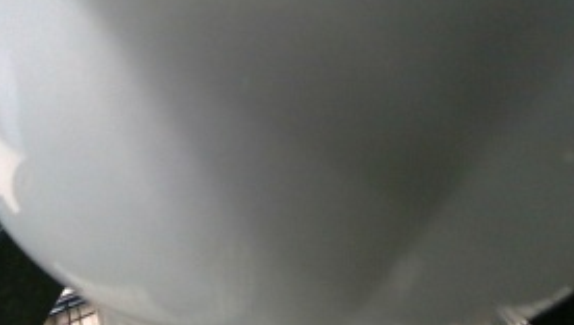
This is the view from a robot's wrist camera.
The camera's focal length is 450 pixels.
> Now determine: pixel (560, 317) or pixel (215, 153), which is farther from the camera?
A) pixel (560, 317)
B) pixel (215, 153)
A
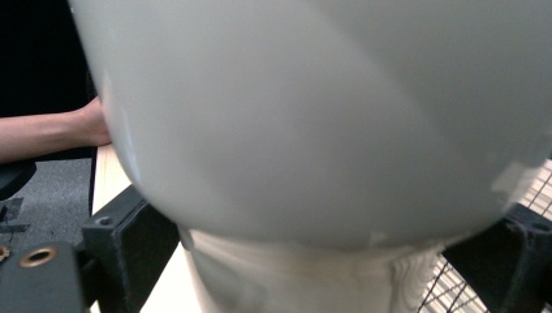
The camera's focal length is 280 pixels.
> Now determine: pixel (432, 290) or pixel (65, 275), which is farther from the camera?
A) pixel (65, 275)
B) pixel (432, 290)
B
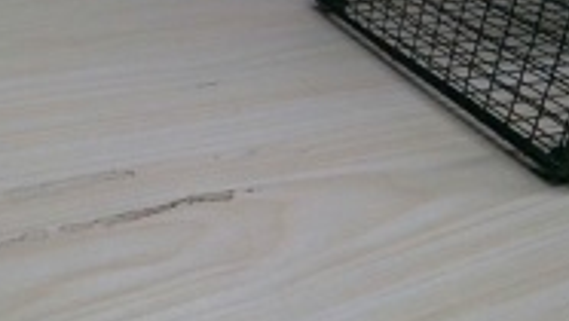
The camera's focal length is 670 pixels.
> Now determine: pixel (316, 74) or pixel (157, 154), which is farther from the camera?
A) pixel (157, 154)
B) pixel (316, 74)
B
